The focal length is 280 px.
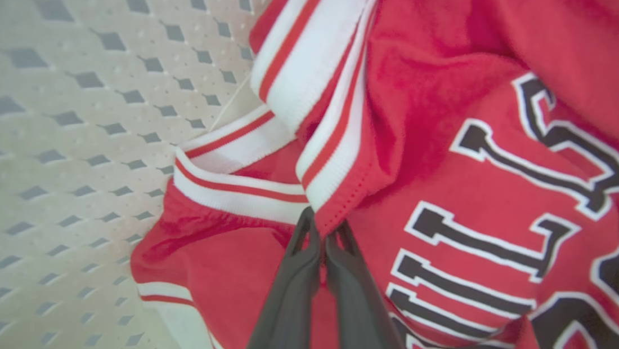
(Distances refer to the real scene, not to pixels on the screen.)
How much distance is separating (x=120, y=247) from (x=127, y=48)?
0.09 m

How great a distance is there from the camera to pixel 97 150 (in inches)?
3.91

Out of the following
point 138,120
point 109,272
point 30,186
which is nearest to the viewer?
point 30,186

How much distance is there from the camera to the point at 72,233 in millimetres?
106

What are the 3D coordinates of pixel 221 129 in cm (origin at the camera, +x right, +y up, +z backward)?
(-4.1, 2.1, -13.5)

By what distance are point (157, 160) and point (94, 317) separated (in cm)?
7.6

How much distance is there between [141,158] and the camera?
116 millimetres

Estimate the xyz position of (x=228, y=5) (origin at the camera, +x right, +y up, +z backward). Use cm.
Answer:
(-2.9, 6.1, -10.4)

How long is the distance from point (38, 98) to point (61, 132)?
14 millimetres

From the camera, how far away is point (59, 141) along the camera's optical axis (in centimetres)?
8.7

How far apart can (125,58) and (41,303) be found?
3.83 inches

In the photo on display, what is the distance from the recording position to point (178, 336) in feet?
0.45

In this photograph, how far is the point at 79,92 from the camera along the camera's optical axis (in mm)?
84

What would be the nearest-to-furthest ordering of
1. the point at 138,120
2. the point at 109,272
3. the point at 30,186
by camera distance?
1. the point at 30,186
2. the point at 138,120
3. the point at 109,272

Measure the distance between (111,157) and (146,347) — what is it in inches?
3.79

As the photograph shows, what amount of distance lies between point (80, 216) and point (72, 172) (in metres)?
0.02

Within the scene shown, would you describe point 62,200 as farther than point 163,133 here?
No

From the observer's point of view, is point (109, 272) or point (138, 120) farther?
point (109, 272)

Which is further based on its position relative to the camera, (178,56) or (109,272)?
(109,272)

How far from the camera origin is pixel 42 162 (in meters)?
0.09

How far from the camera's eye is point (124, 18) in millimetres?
81

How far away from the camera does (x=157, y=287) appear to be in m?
0.14

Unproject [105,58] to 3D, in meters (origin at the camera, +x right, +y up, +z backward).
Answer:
(-0.059, 0.034, -0.084)
